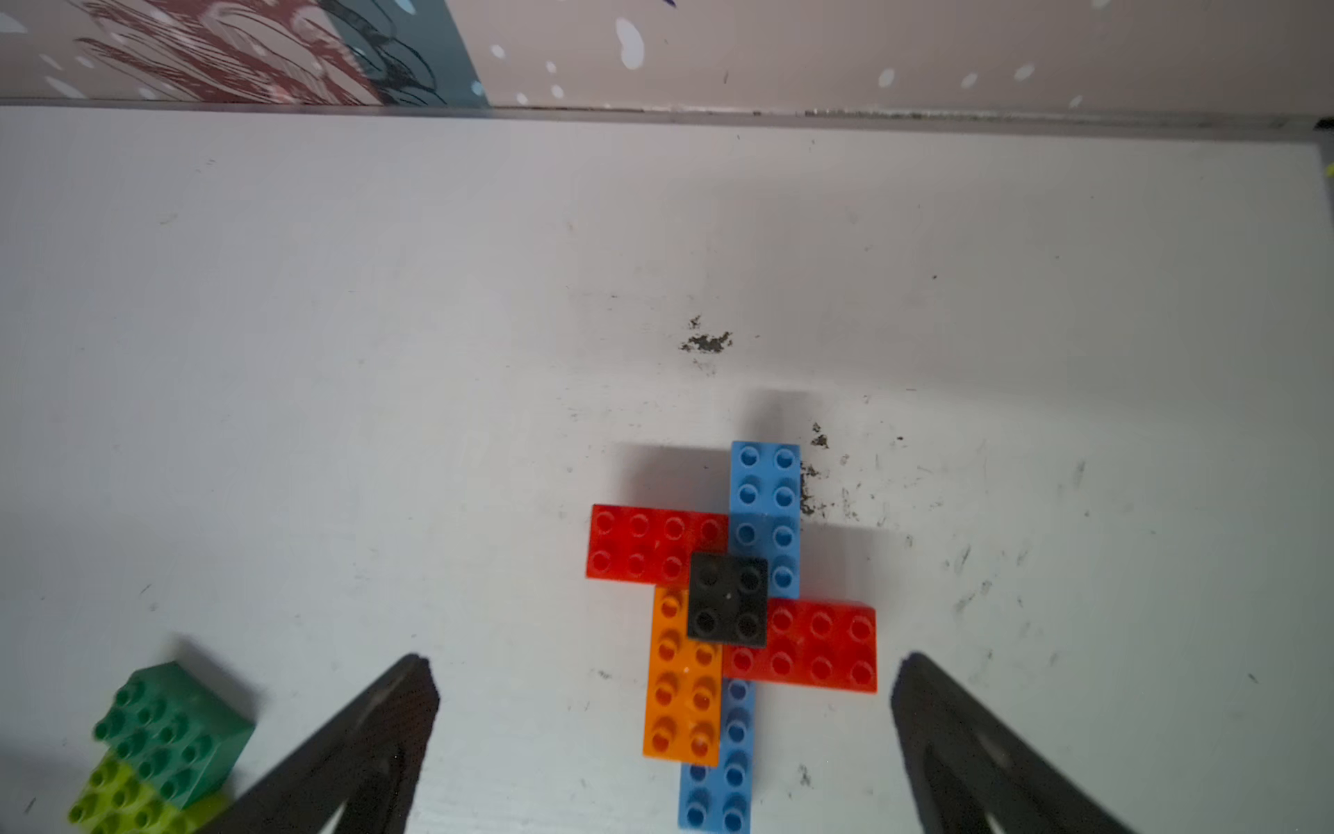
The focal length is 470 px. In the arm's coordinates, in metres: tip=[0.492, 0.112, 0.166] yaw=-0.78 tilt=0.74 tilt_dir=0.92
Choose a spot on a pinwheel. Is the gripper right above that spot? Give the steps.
Pinwheel: at (737, 654)
Going straight down, the gripper lands at: (692, 617)
Error right in the picture ~ 0.018 m
Error up in the picture ~ -0.015 m
Picture right, in the arm's axes = (cos(yaw), sin(yaw)) = (cos(-0.78), sin(-0.78)) = (0.711, -0.703)
Picture up, in the arm's axes = (-sin(yaw), cos(yaw)) = (0.703, 0.711)
Move = error right * picture right + error up * picture up = 0.018 * (0.711, -0.703) + (-0.015) * (0.703, 0.711) = (0.002, -0.023) m
Goal = tip + move = (0.492, 0.112) + (0.002, -0.023) = (0.494, 0.089) m
Distance to move = sqrt(0.002**2 + (-0.023)**2) = 0.023 m
Lined up (within 0.02 m)? 0.023 >= 0.02, so no
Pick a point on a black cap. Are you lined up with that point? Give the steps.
Black cap: at (728, 600)
Going straight down, the gripper lands at: (692, 617)
Error right in the picture ~ 0.014 m
Error up in the picture ~ 0.007 m
Picture right, in the arm's axes = (cos(yaw), sin(yaw)) = (cos(-0.78), sin(-0.78)) = (0.711, -0.703)
Picture up, in the arm's axes = (-sin(yaw), cos(yaw)) = (0.703, 0.711)
Move = error right * picture right + error up * picture up = 0.014 * (0.711, -0.703) + 0.007 * (0.703, 0.711) = (0.015, -0.005) m
Goal = tip + move = (0.492, 0.112) + (0.015, -0.005) = (0.507, 0.107) m
Distance to move = sqrt(0.015**2 + (-0.005)**2) = 0.016 m
Lined up (within 0.02 m)? 0.016 < 0.02, so yes
